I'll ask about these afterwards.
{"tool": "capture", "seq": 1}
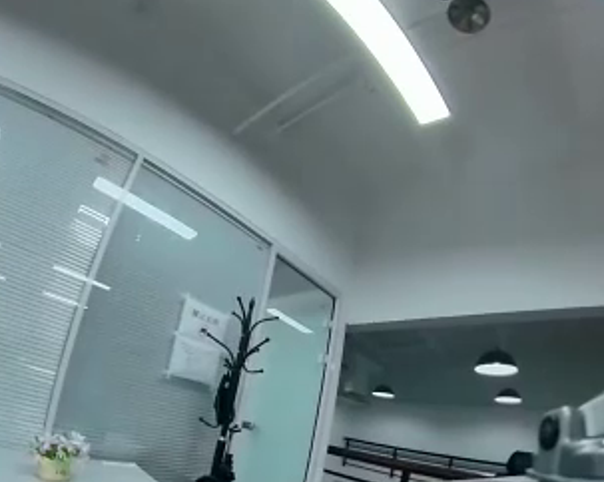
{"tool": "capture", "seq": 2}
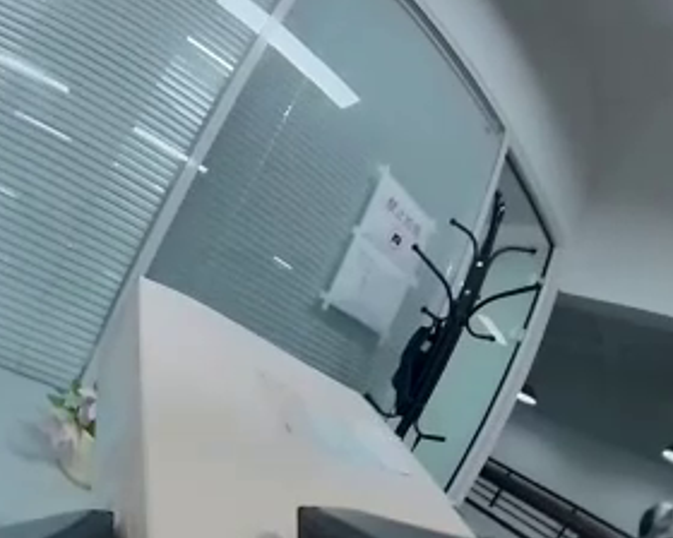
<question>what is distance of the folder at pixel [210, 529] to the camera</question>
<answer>0.08 m</answer>
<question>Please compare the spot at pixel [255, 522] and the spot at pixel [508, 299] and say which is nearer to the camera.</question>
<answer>The spot at pixel [255, 522]</answer>
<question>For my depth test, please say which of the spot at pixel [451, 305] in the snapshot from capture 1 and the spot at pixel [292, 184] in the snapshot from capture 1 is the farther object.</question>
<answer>The spot at pixel [292, 184] in the snapshot from capture 1</answer>
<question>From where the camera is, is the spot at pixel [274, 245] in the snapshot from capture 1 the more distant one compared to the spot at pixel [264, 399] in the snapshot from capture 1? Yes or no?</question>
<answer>Yes</answer>
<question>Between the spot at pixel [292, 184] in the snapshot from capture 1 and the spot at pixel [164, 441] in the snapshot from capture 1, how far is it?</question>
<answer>2.15 m</answer>
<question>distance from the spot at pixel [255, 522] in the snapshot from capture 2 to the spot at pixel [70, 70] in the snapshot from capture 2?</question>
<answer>0.89 m</answer>
